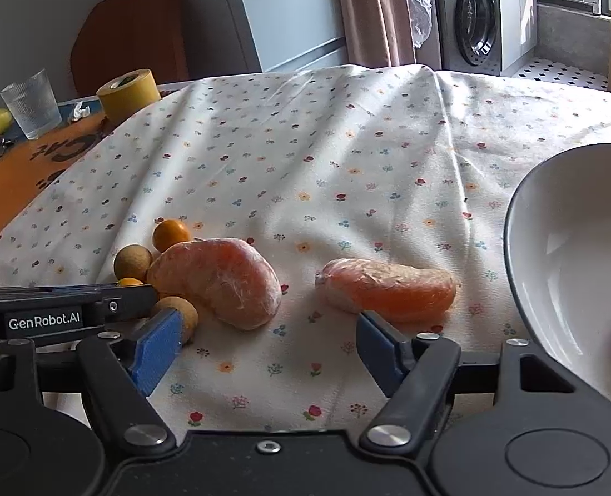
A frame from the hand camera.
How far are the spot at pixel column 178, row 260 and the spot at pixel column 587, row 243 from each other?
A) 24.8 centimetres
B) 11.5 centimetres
A)
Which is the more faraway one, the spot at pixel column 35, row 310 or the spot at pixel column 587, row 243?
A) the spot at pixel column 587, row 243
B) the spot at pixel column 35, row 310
A)
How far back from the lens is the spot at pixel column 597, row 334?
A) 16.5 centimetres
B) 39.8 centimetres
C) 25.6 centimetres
A)
